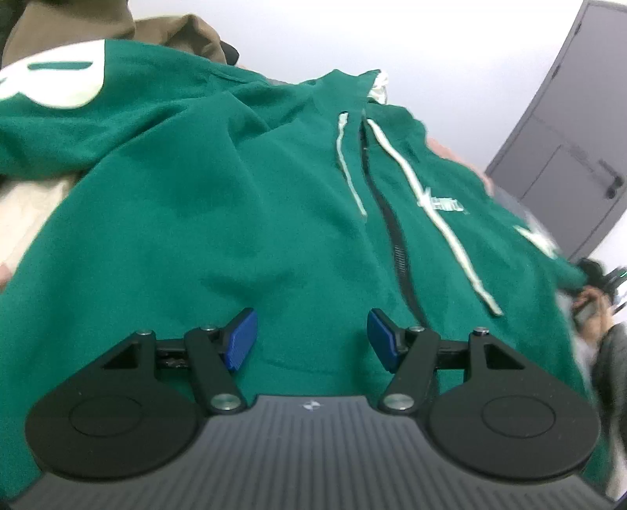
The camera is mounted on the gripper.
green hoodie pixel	(242, 219)
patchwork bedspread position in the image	patchwork bedspread not visible
